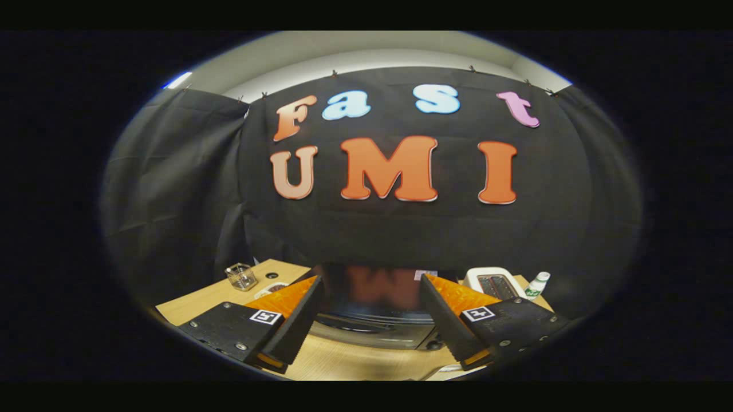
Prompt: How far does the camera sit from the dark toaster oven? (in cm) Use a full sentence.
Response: The estimated depth of the dark toaster oven from the camera is 26.6 centimetres.

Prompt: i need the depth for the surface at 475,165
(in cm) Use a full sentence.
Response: The depth of the surface at 475,165 is 64.4 centimetres.

